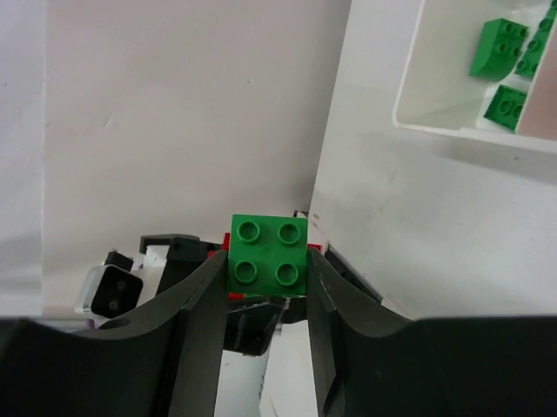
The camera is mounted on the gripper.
the spot at x=226, y=112 distance from viewpoint: 28.9 in
the spot at x=60, y=385 distance from viewpoint: 1.6 in
the spot at x=459, y=18 distance from viewpoint: 12.3 in
the spot at x=137, y=18 distance from viewpoint: 25.1 in
the spot at x=372, y=121 distance from viewpoint: 21.8 in
the spot at x=419, y=307 distance from viewpoint: 16.0 in
estimated depth of the spot at x=78, y=180: 27.0 in
